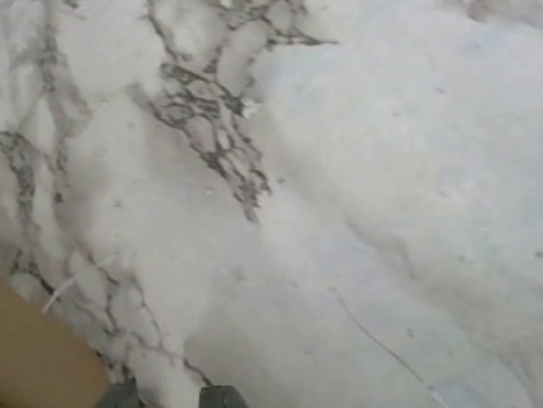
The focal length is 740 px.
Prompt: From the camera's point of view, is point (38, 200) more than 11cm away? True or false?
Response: true

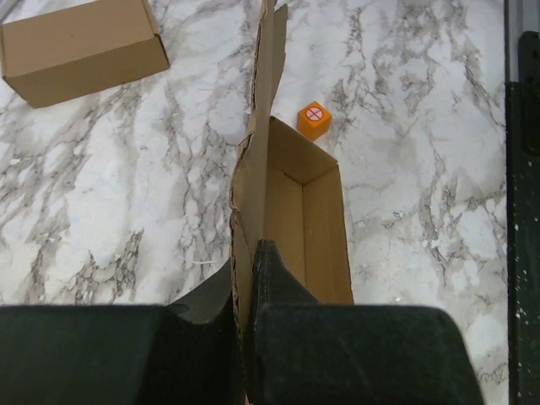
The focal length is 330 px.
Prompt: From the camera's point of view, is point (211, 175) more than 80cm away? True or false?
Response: false

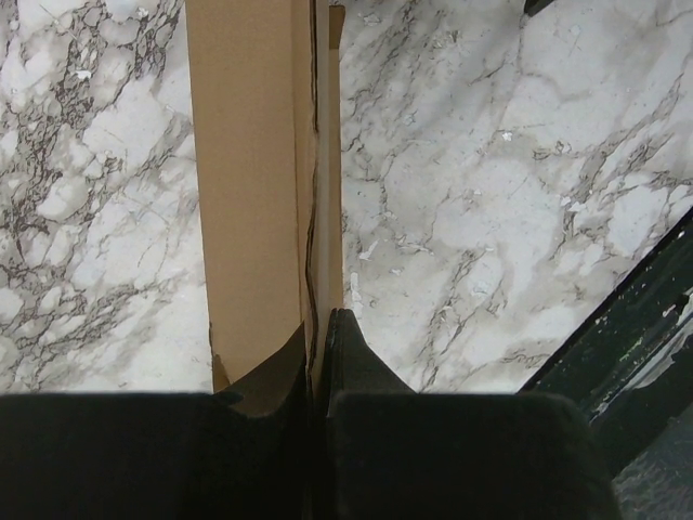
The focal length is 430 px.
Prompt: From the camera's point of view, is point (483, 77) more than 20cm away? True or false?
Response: true

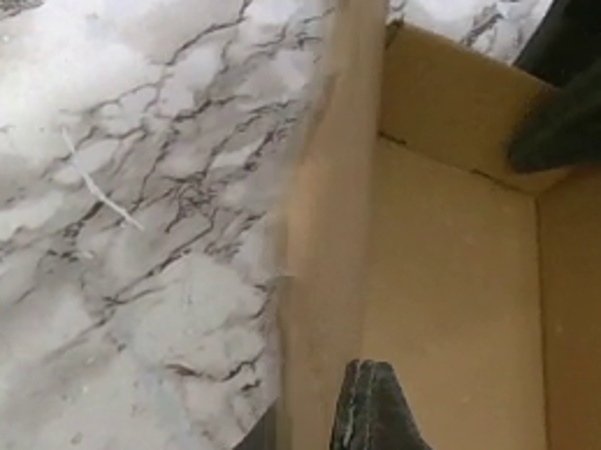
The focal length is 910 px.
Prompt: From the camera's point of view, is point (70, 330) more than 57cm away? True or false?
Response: false

